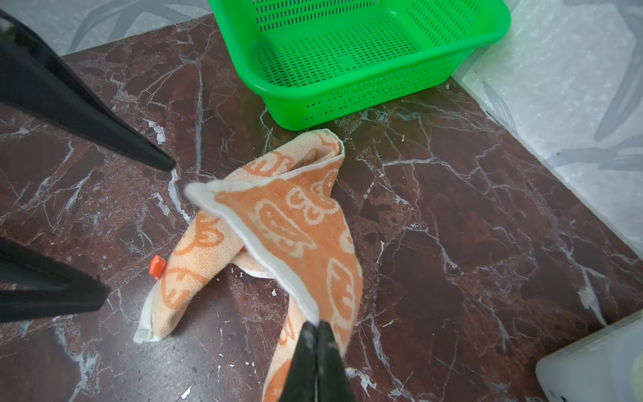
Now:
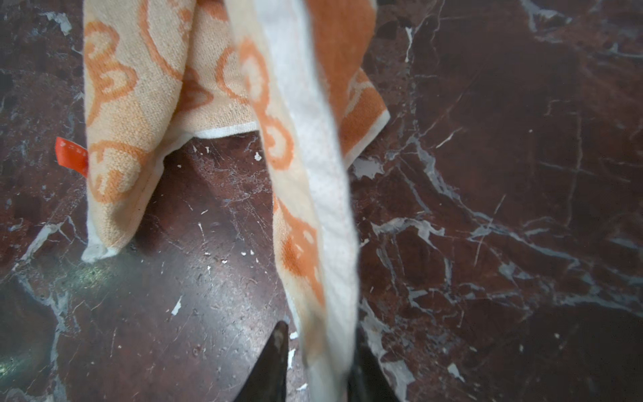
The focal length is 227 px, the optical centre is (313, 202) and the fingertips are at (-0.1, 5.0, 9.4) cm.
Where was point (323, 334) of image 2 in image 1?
out of view
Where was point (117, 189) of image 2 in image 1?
[182, 301]
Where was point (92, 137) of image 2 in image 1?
[178, 263]
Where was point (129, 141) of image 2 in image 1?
[203, 274]
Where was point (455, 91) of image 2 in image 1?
[399, 293]
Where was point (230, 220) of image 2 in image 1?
[243, 334]
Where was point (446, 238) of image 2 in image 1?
[376, 391]
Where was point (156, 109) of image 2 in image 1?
[226, 257]
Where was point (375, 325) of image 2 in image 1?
out of view
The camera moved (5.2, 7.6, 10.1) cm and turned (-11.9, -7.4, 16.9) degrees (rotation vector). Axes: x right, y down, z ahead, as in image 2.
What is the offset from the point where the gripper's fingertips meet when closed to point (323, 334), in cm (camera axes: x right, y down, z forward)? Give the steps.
Match in image 1: out of view, so can't triangulate
Depth ~ 8.6 cm
Right of the camera ~ 0.4 cm
Down from the camera ~ 4.7 cm
Offset = (right, down, depth) - fingertips = (0.4, 4.7, 8.6) - (-0.1, 5.0, 9.4) = (0.5, -0.3, -0.8) cm
If I closed now, would that point be between the fingertips? yes
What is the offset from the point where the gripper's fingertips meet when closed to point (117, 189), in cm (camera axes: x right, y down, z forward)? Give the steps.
Match in image 1: (182, 301)
Lens distortion: small
Without the rotation = (182, 301) rotated by (11.9, 7.4, -16.9) degrees = (249, 271)
Shift in x = 249 - 117 = 132 px
Pixels from centre = 249 - 313 = -64 px
Depth = (focal length * move right - pixels from centre * move ahead) / shift = (227 * 5.2 - (-64) * 10.1) / 132 = (1180.4 - (-646.4)) / 132 = 1826.8 / 132 = 13.8 cm
Right of the camera = (x - centre x) * depth / focal length = (117 - 313) * 13.8 / 227 = -11.9 cm
Down from the camera = (y - centre y) * depth / focal length = (189 - 202) * 13.8 / 227 = -0.8 cm
Offset = (right, down, depth) - fingertips = (-11.9, -0.8, 13.8) - (-0.1, 5.0, 9.4) = (-11.8, -5.8, 4.4) cm
If I closed now, would that point be between the fingertips? no
